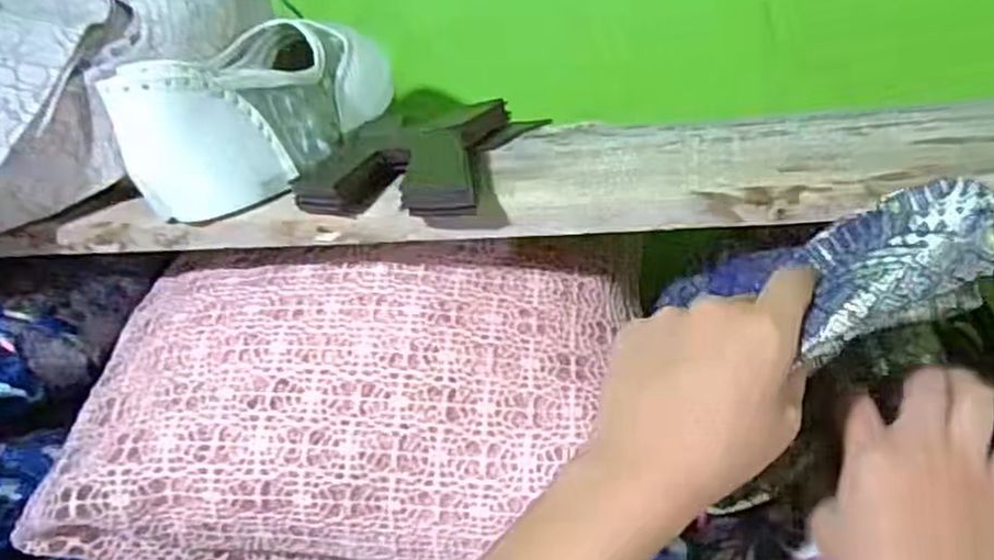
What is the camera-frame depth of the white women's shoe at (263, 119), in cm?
47.1
